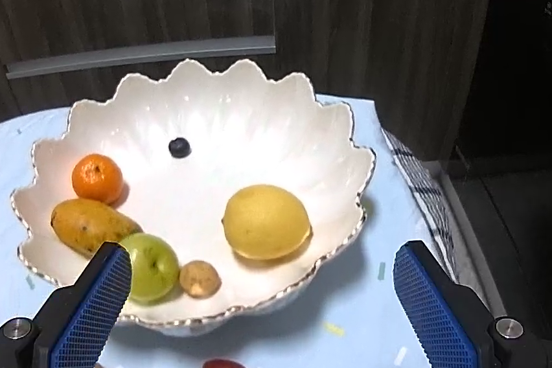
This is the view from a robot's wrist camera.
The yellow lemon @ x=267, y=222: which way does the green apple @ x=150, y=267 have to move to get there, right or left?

right

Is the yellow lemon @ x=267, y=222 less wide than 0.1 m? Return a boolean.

true

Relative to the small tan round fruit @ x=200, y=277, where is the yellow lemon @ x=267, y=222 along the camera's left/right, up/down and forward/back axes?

0.046 m to the right, 0.039 m up and 0.005 m forward

